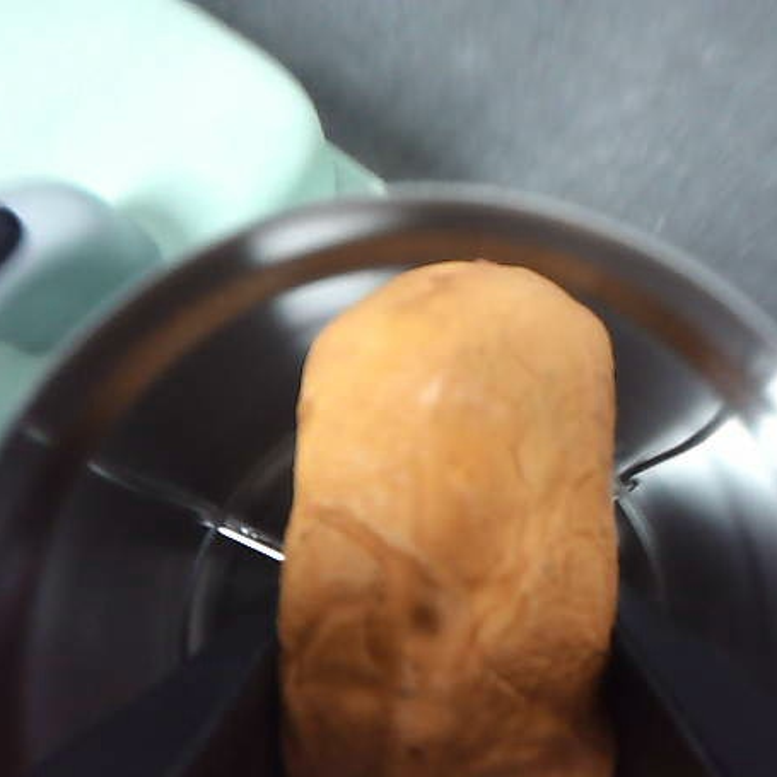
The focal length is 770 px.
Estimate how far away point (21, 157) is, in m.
0.193
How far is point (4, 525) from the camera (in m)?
0.125
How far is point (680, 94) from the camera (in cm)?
30.7
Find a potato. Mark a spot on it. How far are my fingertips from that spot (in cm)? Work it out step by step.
Where the fingertips would meet: pixel (448, 591), depth: about 12.3 cm
Potato: pixel (455, 547), depth: about 8.0 cm
Forward = object depth - fingertip depth = 8.0 - 12.3 = -4.3 cm
Right of the fingertips: about 0.0 cm
Down from the fingertips: about -1.5 cm
Straight-line distance = sqrt(forward^2 + right^2 + down^2) = sqrt((-4.3)^2 + 0.0^2 + (-1.5)^2) = 4.6 cm
